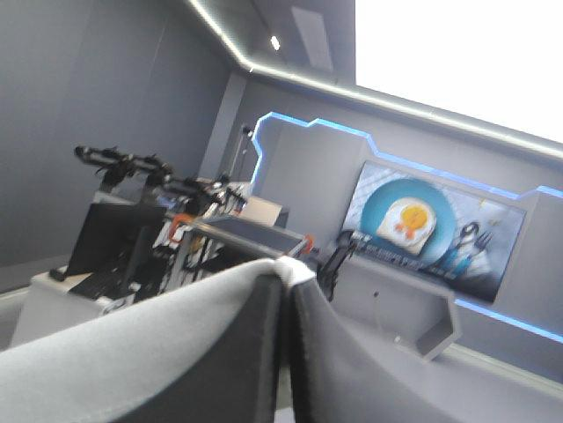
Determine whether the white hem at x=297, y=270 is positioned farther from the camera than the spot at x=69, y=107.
Nope.
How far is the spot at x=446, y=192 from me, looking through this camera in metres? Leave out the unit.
3.81
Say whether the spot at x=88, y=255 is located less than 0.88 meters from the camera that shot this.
Nope.
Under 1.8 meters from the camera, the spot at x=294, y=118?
Nope.
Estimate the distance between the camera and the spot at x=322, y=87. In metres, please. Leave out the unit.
3.98
